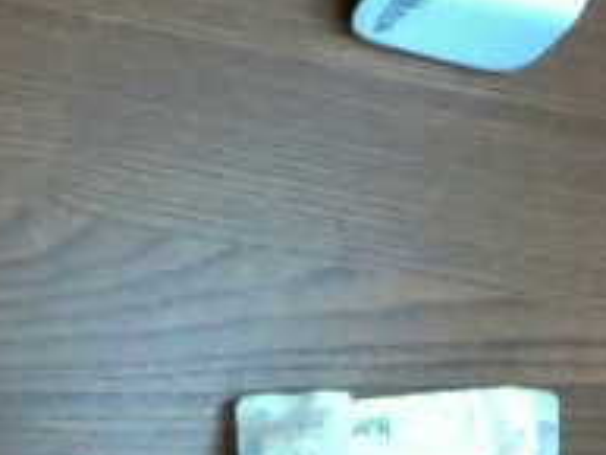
Of the two, the spot at (503, 80) and the spot at (61, 434), which one is farther back?
It would be the spot at (503, 80).
Of the two, the spot at (218, 312) and the spot at (601, 101), which one is farther back?
It would be the spot at (601, 101).
camera to the spot at (560, 359) distance pls
(in centimetres)
Its depth is about 49.2 cm.
What depth would a depth sensor at the camera report for the spot at (111, 26) (centimetres)?
Depth: 45.2 cm.
From this vantage point, how far off is the spot at (331, 61) (centimetres)?
Roughly 48.4 cm.
